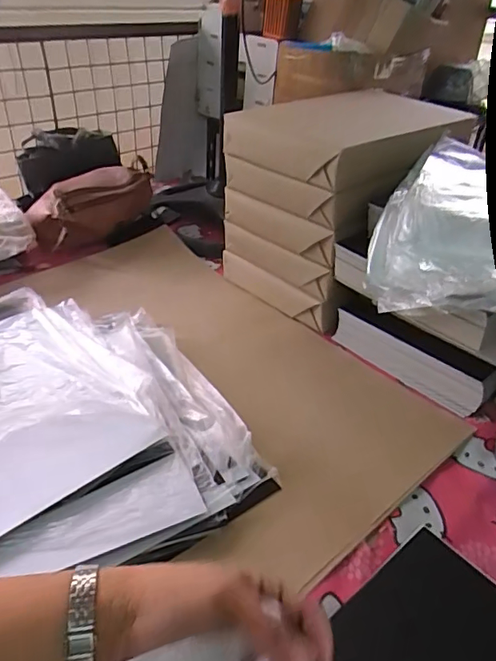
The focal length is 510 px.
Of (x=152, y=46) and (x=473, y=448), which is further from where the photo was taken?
(x=152, y=46)

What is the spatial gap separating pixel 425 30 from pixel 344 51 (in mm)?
193

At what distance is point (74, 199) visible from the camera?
3.309 feet

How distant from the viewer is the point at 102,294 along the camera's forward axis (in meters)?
0.959

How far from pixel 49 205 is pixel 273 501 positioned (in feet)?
2.519

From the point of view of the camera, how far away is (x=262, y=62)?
1.272m

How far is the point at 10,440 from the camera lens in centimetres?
59.3

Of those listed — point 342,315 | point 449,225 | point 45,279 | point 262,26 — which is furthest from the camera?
point 262,26

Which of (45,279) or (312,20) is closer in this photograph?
(45,279)

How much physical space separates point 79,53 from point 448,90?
99.7 centimetres

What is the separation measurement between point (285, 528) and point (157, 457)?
0.172 metres

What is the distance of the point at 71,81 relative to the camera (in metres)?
1.187

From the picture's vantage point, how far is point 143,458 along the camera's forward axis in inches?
23.72

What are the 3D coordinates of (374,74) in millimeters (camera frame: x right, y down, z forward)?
(285, -577, 1148)

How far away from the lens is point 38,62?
1.119 meters

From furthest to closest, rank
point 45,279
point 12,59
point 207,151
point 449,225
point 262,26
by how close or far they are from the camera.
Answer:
point 207,151
point 262,26
point 12,59
point 45,279
point 449,225

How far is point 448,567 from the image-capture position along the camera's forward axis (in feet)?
1.613

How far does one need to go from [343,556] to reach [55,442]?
1.159ft

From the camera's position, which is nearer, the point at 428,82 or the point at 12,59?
the point at 12,59

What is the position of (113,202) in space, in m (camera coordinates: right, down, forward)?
(-0.284, -0.271, 1.072)

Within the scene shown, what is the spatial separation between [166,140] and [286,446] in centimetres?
100.9

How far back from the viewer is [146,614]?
29.4cm

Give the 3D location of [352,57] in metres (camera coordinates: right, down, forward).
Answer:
(0.227, -0.593, 1.104)
